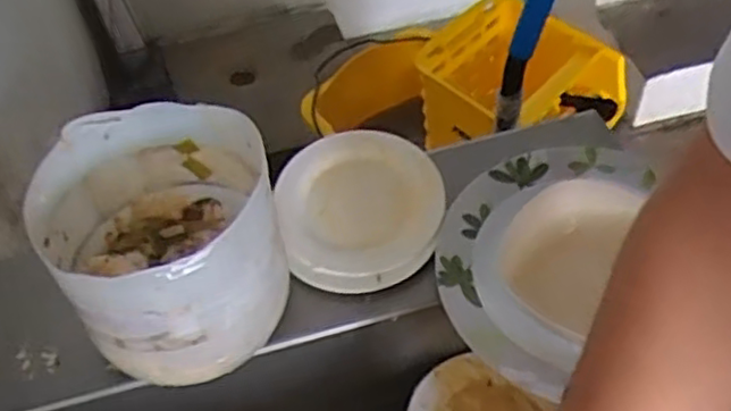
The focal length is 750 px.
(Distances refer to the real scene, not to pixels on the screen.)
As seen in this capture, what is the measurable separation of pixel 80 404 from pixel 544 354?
349 millimetres

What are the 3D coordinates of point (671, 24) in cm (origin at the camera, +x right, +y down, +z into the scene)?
(75.2, -44.5, 184.1)

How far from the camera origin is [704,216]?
36.9cm

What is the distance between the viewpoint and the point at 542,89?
1152 millimetres

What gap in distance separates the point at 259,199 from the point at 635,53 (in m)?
1.564

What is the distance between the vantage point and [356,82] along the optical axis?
1.504 metres

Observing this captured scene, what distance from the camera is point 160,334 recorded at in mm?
494

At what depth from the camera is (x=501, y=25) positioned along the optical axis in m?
1.252

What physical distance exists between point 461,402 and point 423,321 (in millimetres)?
92

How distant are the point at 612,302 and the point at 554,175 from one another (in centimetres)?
27.1

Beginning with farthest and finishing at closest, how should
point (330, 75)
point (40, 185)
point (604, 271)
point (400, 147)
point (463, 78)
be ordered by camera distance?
point (330, 75) → point (463, 78) → point (400, 147) → point (604, 271) → point (40, 185)

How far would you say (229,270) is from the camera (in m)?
0.483

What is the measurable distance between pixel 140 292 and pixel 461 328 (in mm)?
243

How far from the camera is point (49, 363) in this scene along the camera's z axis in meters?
0.582

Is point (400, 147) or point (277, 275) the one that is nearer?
point (277, 275)

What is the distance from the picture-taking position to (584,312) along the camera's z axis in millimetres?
586

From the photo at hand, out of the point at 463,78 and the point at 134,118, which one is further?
the point at 463,78

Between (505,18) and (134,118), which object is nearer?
(134,118)

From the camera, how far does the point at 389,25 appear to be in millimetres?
2283

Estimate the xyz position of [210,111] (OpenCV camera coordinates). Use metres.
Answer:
(-0.113, -0.068, 0.544)

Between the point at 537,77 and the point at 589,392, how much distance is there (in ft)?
2.601

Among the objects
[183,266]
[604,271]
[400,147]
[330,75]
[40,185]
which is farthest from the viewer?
[330,75]

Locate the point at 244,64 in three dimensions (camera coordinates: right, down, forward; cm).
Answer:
(-31.3, -36.6, 194.1)
